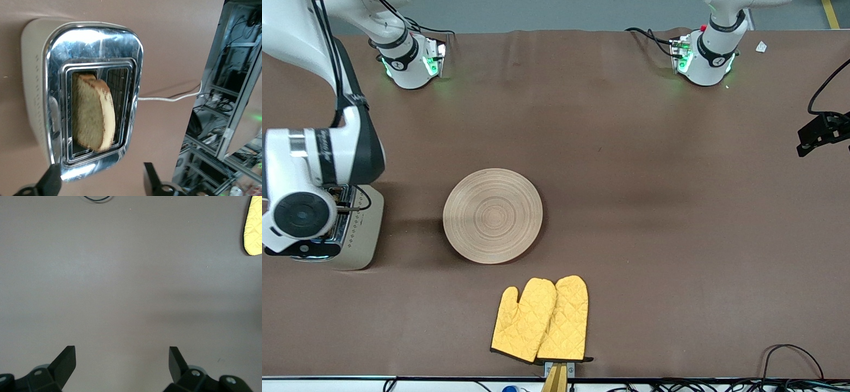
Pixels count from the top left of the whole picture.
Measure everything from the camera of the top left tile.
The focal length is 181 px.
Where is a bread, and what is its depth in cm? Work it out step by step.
Position in the image: (93, 111)
Opposite edges: (93, 74), (93, 151)
Apparent span = 151 − 74 = 77 px
Actual span ≈ 10.4 cm
Distance from the camera = focal length × actual span ÷ apparent span = 181 × 10.4 ÷ 77 = 24.4 cm
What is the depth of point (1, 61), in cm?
32.4
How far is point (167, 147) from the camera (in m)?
0.79
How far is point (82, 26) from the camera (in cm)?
20.6
